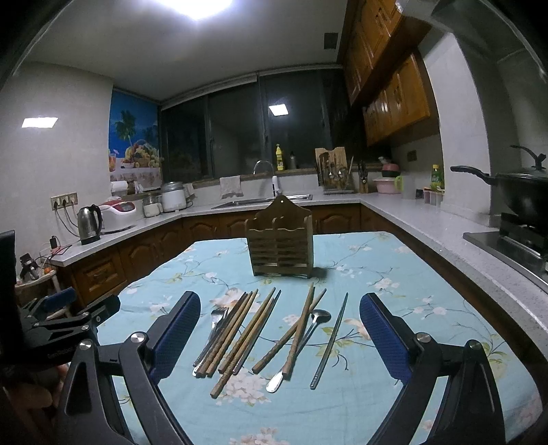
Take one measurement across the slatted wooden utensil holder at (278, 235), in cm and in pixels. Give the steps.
Real span ≈ 18.9 cm
Edges: (279, 195), (279, 274)
Span in pixels = 274 - 195 = 79 px
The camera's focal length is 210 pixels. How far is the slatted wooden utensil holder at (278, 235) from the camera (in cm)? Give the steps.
Distance from the camera = focal length × real span / span in pixels = 210 × 18.9 / 79 = 50.2 cm
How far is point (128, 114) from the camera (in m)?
1.558
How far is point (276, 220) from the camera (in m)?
0.473
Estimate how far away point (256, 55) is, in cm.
150.4
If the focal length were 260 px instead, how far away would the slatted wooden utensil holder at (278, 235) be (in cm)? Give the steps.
Distance from the camera = focal length × real span / span in pixels = 260 × 18.9 / 79 = 62.2 cm
